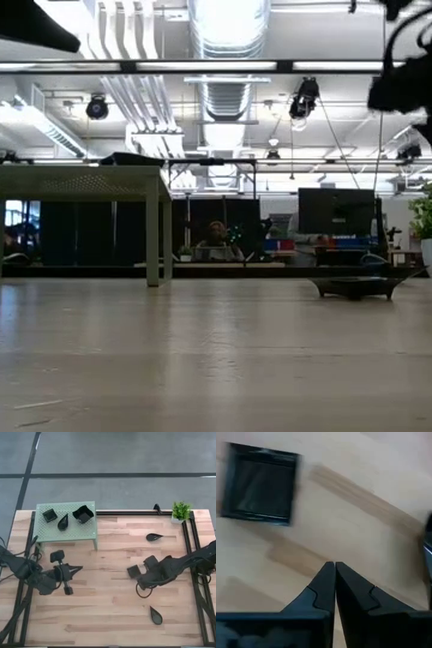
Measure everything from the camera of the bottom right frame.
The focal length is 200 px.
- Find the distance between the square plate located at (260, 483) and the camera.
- Roughly 16.4 centimetres.
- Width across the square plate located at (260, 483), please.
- Roughly 6.0 centimetres.
